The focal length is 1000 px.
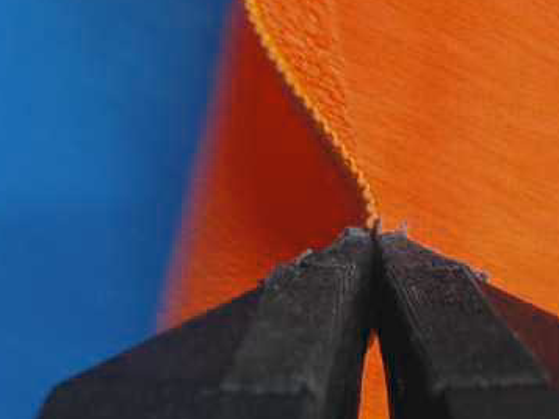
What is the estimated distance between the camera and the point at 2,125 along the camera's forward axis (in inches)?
9.74

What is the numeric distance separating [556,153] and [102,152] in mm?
108

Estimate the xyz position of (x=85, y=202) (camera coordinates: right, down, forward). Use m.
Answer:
(-0.046, -0.002, 0.242)

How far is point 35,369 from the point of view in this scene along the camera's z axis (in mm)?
233

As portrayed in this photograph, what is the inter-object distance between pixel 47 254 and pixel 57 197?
1.4cm

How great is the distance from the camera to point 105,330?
234 millimetres

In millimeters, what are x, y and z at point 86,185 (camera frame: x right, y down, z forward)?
(-46, -6, 243)

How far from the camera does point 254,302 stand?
108mm

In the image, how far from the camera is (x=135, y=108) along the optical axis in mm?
247

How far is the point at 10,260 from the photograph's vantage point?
240mm

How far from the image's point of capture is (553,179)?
21.3 centimetres

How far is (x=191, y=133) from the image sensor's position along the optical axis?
0.798ft

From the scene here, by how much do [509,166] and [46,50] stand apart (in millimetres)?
118

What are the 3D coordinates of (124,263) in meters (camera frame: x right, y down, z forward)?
(-0.037, 0.013, 0.238)

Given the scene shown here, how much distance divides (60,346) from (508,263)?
10.4cm

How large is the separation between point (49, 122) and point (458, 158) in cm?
10.1

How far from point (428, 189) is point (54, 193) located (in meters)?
0.09

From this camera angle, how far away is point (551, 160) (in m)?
0.21
